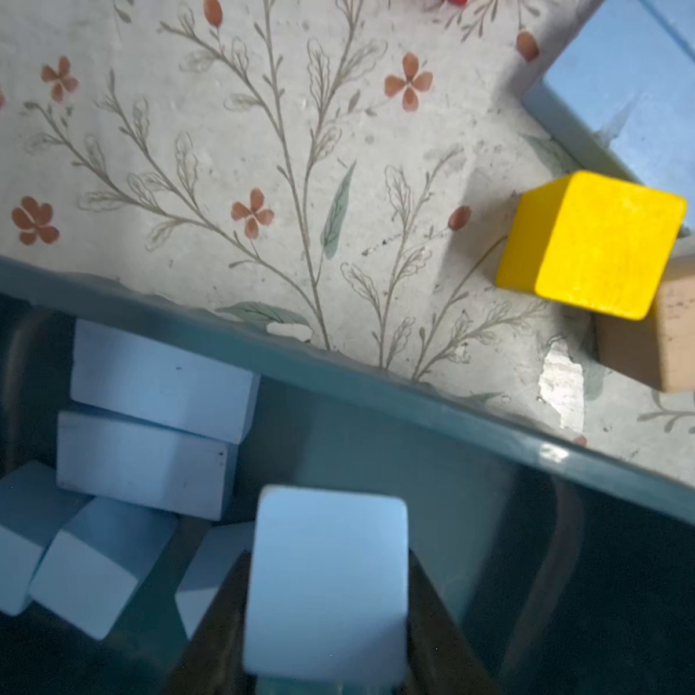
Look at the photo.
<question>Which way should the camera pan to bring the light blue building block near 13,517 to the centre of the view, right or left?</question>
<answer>left</answer>
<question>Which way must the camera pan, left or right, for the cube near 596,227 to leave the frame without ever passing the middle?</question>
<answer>left</answer>
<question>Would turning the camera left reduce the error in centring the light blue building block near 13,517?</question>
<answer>yes</answer>
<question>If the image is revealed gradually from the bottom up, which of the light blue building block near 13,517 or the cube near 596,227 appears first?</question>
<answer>the light blue building block</answer>
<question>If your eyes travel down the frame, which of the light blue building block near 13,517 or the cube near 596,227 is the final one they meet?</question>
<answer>the light blue building block</answer>
